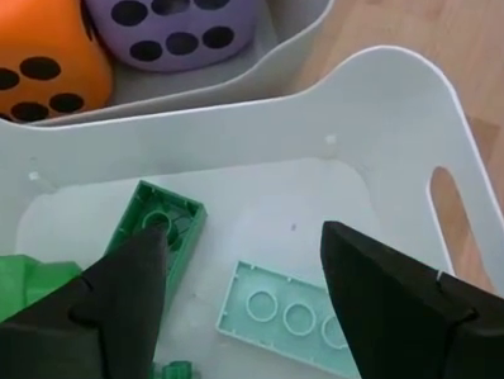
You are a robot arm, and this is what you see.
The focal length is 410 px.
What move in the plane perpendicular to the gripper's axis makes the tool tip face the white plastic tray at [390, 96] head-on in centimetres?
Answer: 5.8 centimeters to the right, 2.7 centimeters up
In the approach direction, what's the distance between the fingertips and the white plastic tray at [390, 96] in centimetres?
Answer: about 5.2 centimeters
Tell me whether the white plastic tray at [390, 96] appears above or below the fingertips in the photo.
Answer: above
